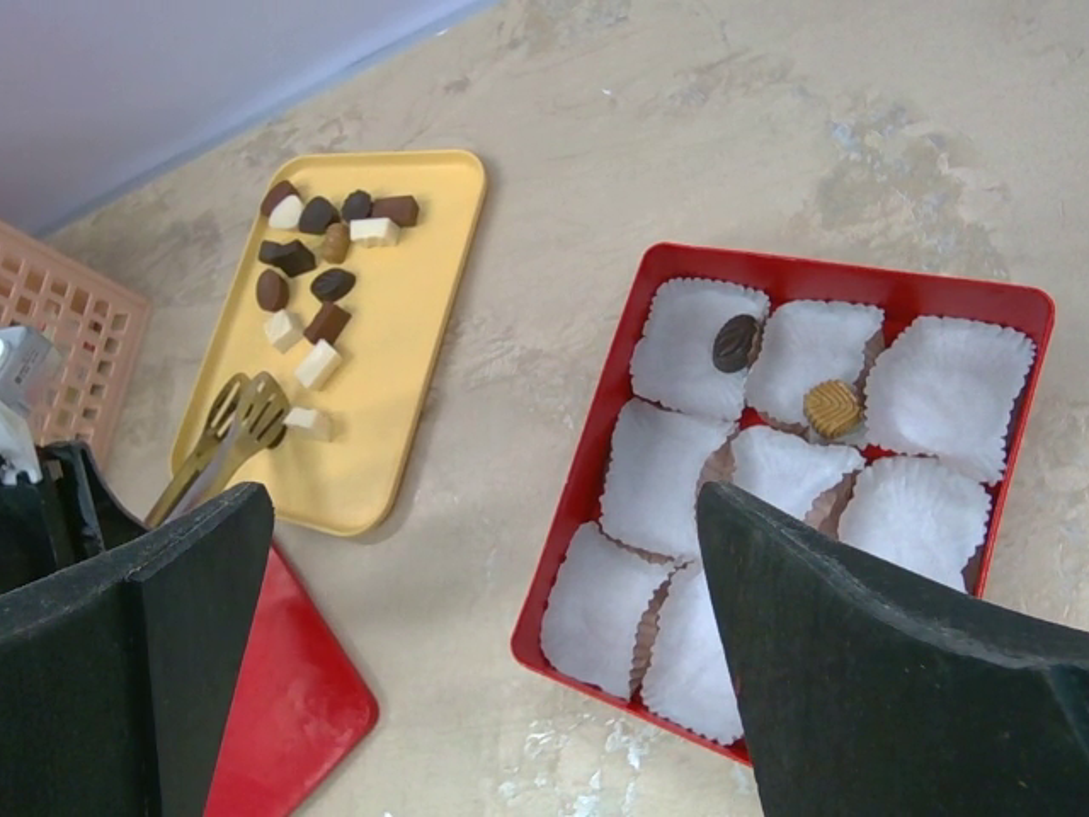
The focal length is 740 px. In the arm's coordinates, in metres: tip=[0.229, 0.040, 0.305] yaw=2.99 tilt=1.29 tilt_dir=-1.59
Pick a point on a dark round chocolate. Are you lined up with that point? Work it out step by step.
Dark round chocolate: at (734, 341)
Where the gripper would land if it went straight down: (718, 626)
Gap right in the picture ≈ 0.030 m
Gap up in the picture ≈ 0.157 m
Picture right, in the arm's axes = (cos(yaw), sin(yaw)) = (cos(2.99), sin(2.99)) = (-0.989, 0.151)
Picture up, in the arm's axes = (-sin(yaw), cos(yaw)) = (-0.151, -0.989)
Move = gap right * picture right + gap up * picture up = 0.030 * (-0.989, 0.151) + 0.157 * (-0.151, -0.989) = (-0.053, -0.151) m
Goal = tip + move = (0.229, 0.040) + (-0.053, -0.151) = (0.176, -0.111) m
Length of the move = sqrt((-0.053)^2 + (-0.151)^2) = 0.160 m
Lined up (within 0.02 m)? 0.160 >= 0.02, so no
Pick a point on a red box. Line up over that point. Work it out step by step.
Red box: at (793, 279)
Where the gripper would land if it went straight down: (718, 626)
Gap right in the picture ≈ 0.066 m
Gap up in the picture ≈ 0.182 m
Picture right, in the arm's axes = (cos(yaw), sin(yaw)) = (cos(2.99), sin(2.99)) = (-0.989, 0.151)
Picture up, in the arm's axes = (-sin(yaw), cos(yaw)) = (-0.151, -0.989)
Move = gap right * picture right + gap up * picture up = 0.066 * (-0.989, 0.151) + 0.182 * (-0.151, -0.989) = (-0.093, -0.170) m
Goal = tip + move = (0.229, 0.040) + (-0.093, -0.170) = (0.136, -0.130) m
Length of the move = sqrt((-0.093)^2 + (-0.170)^2) = 0.194 m
Already lined up (within 0.02 m)? 0.194 >= 0.02, so no
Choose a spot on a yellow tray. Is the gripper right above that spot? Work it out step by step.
Yellow tray: at (334, 480)
Where the gripper would land if it went straight down: (718, 626)
Gap right in the picture ≈ -0.259 m
Gap up in the picture ≈ 0.113 m
Picture right, in the arm's axes = (cos(yaw), sin(yaw)) = (cos(2.99), sin(2.99)) = (-0.989, 0.151)
Picture up, in the arm's axes = (-sin(yaw), cos(yaw)) = (-0.151, -0.989)
Move = gap right * picture right + gap up * picture up = -0.259 * (-0.989, 0.151) + 0.113 * (-0.151, -0.989) = (0.239, -0.151) m
Goal = tip + move = (0.229, 0.040) + (0.239, -0.151) = (0.468, -0.111) m
Length of the move = sqrt(0.239^2 + (-0.151)^2) = 0.283 m
Lined up (within 0.02 m)? 0.283 >= 0.02, so no
